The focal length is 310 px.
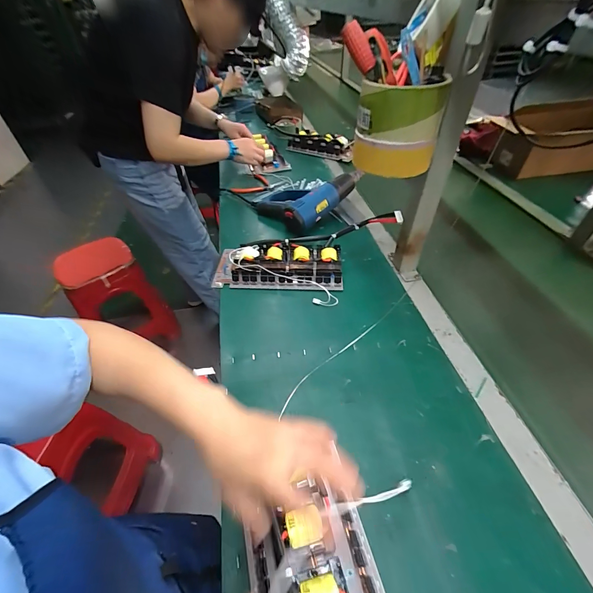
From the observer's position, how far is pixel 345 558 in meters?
0.351

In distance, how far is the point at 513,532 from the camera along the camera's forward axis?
0.372 meters

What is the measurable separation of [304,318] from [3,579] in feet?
1.628

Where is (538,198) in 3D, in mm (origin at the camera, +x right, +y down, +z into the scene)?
(797, -325, 1048)

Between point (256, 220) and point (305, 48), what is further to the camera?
point (305, 48)

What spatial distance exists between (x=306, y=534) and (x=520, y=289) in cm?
60.5

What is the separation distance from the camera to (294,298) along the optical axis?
2.115ft

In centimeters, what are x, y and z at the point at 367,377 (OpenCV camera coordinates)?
(11.6, 13.5, 51.8)

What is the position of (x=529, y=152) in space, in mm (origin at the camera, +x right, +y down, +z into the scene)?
(684, -428, 935)

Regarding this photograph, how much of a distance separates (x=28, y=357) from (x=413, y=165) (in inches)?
20.91

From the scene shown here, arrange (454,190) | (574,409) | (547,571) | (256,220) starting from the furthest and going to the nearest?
(454,190)
(256,220)
(574,409)
(547,571)

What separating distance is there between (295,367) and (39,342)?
36.4 cm

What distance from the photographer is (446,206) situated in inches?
39.05

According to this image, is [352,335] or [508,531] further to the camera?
[352,335]

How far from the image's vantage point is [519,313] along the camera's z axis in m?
0.618

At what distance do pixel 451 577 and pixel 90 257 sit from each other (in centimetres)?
138.5

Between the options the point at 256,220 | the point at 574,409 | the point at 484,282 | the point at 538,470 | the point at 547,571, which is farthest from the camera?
the point at 256,220

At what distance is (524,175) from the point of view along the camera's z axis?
997 mm

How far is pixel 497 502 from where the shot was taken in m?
0.393

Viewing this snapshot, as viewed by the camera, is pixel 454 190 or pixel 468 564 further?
pixel 454 190

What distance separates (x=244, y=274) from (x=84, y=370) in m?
0.401

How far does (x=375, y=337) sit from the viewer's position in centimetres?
56.7

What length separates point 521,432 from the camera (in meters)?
0.450
